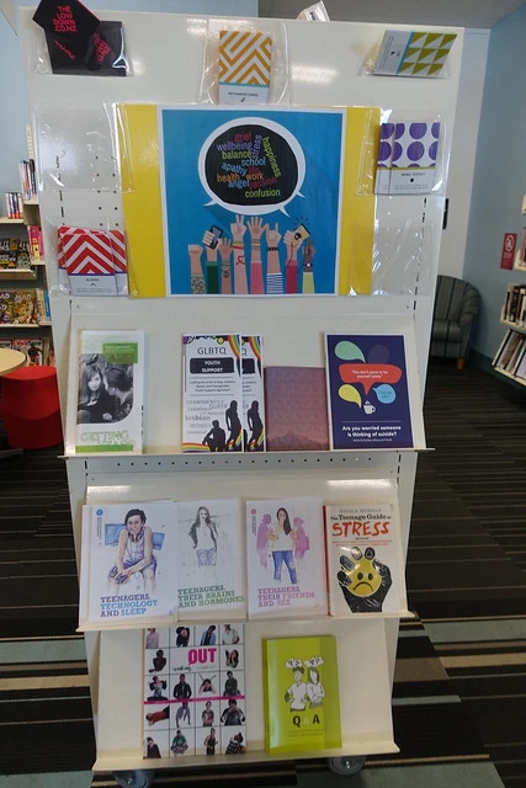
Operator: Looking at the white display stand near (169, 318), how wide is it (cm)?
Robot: ~73 cm.
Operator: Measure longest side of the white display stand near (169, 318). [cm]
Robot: ~145 cm.
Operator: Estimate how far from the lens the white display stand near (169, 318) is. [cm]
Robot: ~137 cm.
